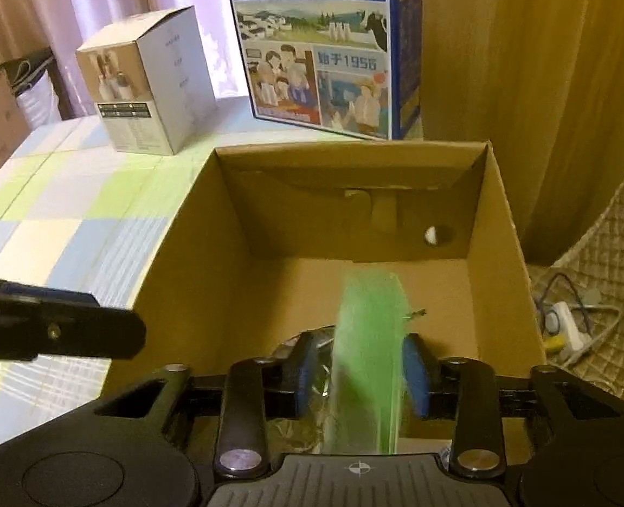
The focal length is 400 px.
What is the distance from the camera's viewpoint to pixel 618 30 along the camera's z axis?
510mm

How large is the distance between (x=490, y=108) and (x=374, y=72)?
32.9cm

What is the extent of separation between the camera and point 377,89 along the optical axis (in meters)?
0.481

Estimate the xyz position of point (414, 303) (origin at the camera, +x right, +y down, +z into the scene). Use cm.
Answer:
(8.9, 4.4, 34.4)

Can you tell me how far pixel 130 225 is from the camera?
465mm

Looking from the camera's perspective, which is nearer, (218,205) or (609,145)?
(218,205)

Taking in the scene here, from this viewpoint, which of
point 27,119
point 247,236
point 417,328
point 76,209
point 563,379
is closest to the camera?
point 563,379

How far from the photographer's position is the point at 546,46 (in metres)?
0.562

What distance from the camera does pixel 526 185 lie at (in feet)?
2.647

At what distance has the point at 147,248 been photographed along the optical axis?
0.434 meters

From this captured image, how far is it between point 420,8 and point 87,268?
53.8 cm

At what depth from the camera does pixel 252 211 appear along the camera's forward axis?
35.8cm

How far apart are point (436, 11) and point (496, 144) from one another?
311 mm

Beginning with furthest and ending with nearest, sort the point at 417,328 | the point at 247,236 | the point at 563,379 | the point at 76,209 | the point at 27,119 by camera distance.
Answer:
the point at 27,119
the point at 76,209
the point at 247,236
the point at 417,328
the point at 563,379

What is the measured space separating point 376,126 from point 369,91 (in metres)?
0.051

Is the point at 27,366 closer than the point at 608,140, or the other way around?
the point at 27,366

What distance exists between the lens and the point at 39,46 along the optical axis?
4.038ft

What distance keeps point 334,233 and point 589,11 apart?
63.0cm

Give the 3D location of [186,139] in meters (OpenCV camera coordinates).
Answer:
(-0.190, -0.169, 0.572)

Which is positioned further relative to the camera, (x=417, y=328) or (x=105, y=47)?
(x=105, y=47)

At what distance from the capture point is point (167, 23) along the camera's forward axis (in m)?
0.461

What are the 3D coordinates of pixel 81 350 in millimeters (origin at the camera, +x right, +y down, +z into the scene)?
(-111, 46, 168)

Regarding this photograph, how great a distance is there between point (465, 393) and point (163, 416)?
6.0 centimetres
